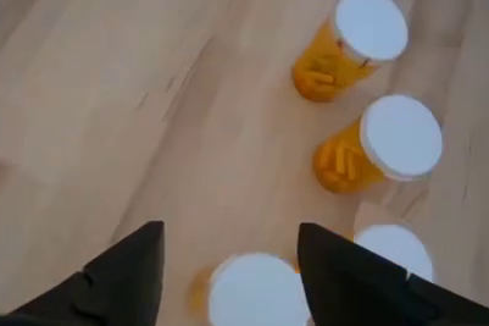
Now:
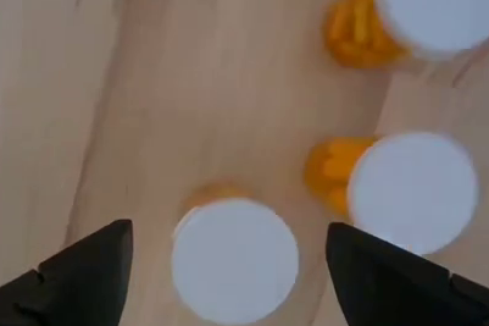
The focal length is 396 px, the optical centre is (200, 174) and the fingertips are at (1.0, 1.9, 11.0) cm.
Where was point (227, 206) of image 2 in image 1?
[251, 258]
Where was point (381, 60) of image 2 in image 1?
[352, 189]
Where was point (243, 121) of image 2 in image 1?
[250, 217]
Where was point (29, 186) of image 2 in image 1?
[66, 235]
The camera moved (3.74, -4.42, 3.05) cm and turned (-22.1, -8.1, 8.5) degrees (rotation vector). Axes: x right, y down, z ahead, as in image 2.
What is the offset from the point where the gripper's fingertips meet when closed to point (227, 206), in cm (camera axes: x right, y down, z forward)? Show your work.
In image 1: (251, 258)
Lens distortion: small
Corrected for the turn = (251, 258) rotated by (22.1, 8.1, -8.5) degrees = (310, 91)
Parallax in y = 91 - 206 = -115 px
Pixels from centre = 91 - 174 = -83 px
Depth = (focal length × move down - pixels from centre × move ahead) / parallax = (396 × (-4.42) - (-83) × 3.05) / (-115) = (-1750.32 - (-253.15)) / (-115) = -1497.17 / (-115) = 13.0 cm
Right of the camera = (x - centre x) × depth / focal length = (227 - 200) × 13.0 / 396 = 0.9 cm
Down from the camera = (y - centre y) × depth / focal length = (206 - 174) × 13.0 / 396 = 1.1 cm
From the fingertips = (right, down, depth) - fingertips = (0.9, 1.1, 13.0) - (1.0, 1.9, 11.0) = (-0.1, -0.8, 2.0) cm
Is that point where the fingertips would close? no
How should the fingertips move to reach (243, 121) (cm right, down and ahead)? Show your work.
In image 1: (250, 217)
Lens distortion: small
Corrected for the turn = (250, 217) rotated by (22.1, 8.1, -8.5) degrees = (306, 47)
Parallax in y = 47 - 121 = -74 px
Pixels from centre = 47 - 174 = -127 px
Depth = (focal length × move down - pixels from centre × move ahead) / parallax = (396 × (-4.42) - (-127) × 3.05) / (-74) = (-1750.32 - (-387.35)) / (-74) = -1362.97 / (-74) = 18.4 cm
Right of the camera = (x - centre x) × depth / focal length = (243 - 200) × 18.4 / 396 = 2.0 cm
Down from the camera = (y - centre y) × depth / focal length = (121 - 174) × 18.4 / 396 = -2.5 cm
From the fingertips = (right, down, depth) - fingertips = (2.0, -2.5, 18.4) - (1.0, 1.9, 11.0) = (1.0, -4.4, 7.4) cm
Is that point where the fingertips would close? no
